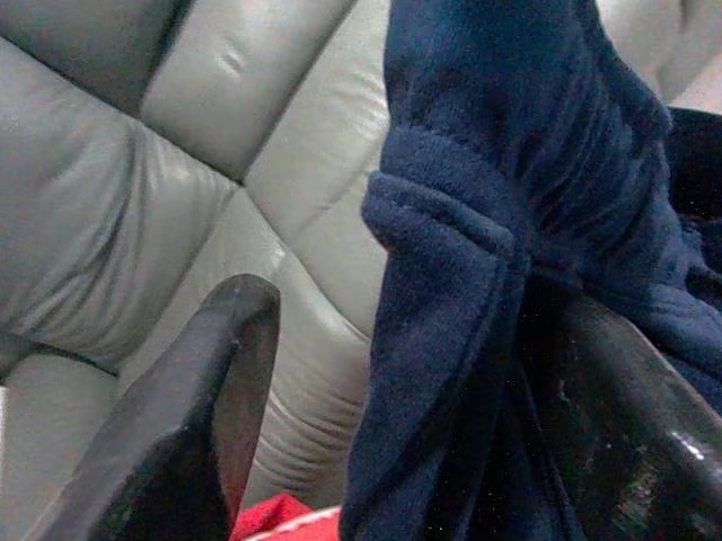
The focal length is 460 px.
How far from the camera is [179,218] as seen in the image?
0.838m

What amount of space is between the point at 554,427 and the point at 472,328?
2.9 centimetres

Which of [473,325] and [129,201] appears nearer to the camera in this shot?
[473,325]

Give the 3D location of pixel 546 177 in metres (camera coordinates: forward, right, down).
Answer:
(0.082, 0.033, -0.017)

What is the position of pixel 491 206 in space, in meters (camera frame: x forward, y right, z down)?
(0.071, 0.020, -0.010)

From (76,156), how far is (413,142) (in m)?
0.875

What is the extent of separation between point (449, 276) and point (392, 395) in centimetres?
2.1

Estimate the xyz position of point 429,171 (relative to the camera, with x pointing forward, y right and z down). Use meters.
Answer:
(0.068, 0.010, -0.015)

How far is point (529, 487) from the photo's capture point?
85 mm

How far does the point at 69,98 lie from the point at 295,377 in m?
0.627

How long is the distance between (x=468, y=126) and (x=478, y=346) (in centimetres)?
3.4

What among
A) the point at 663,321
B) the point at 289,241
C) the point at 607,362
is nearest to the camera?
the point at 607,362

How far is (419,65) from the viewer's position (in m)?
0.068

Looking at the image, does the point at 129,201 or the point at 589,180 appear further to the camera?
the point at 129,201

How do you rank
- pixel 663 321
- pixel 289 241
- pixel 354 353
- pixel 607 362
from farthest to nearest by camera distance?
pixel 289 241
pixel 354 353
pixel 663 321
pixel 607 362

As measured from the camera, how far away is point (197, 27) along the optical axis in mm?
778

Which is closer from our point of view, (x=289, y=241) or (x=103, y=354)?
(x=289, y=241)

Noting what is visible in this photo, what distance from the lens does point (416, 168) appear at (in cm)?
6.9

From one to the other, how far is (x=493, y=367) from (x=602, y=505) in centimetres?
2.4

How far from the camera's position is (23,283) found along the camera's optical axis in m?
0.786

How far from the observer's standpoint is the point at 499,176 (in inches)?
2.86

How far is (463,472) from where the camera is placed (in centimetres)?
7.4

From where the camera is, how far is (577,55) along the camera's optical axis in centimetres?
7.4
